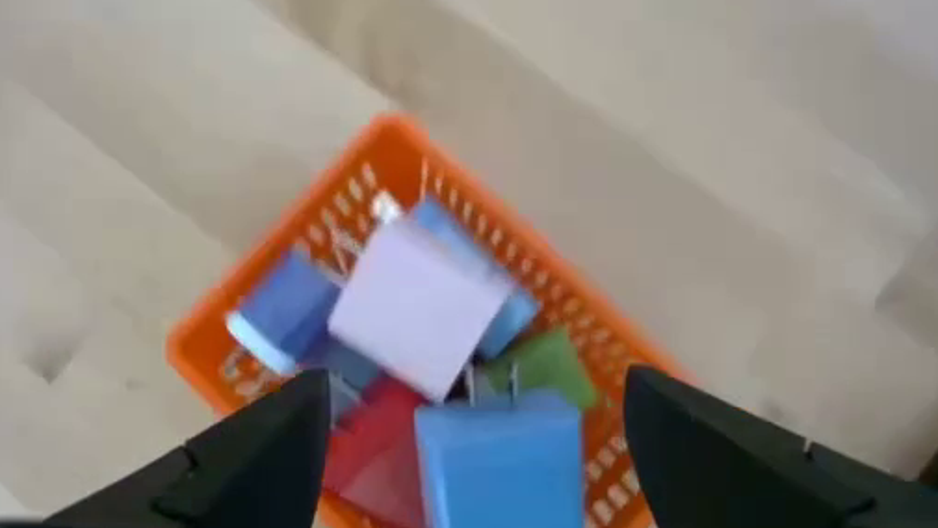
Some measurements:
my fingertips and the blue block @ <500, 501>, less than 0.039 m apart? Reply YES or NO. NO
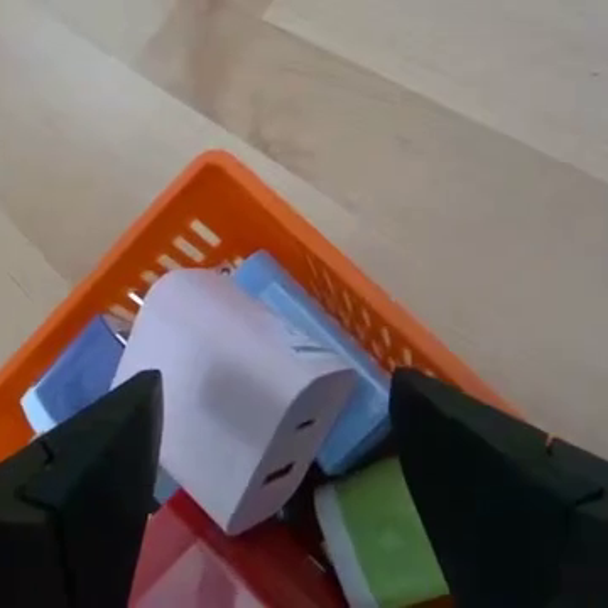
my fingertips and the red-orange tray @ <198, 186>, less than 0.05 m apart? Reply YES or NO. NO
